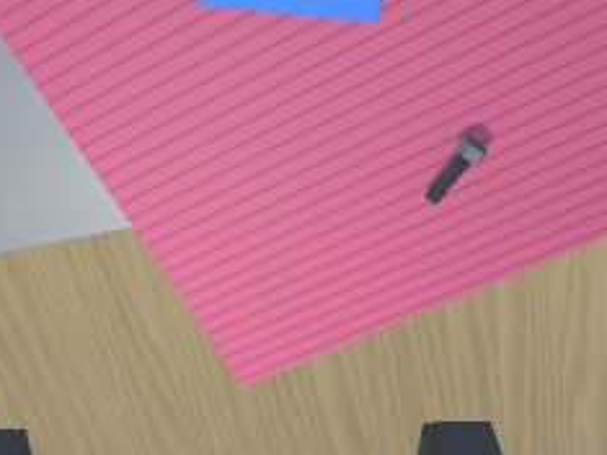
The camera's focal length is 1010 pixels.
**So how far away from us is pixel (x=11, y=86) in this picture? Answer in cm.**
approximately 47.2 centimetres

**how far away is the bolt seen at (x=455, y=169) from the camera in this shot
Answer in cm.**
approximately 48.5 centimetres

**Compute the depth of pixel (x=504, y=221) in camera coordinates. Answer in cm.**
approximately 50.9 centimetres

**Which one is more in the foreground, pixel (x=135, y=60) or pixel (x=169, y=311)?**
pixel (x=135, y=60)

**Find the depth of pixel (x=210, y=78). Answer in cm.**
approximately 47.1 centimetres

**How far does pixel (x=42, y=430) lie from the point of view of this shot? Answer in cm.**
approximately 168.5 centimetres

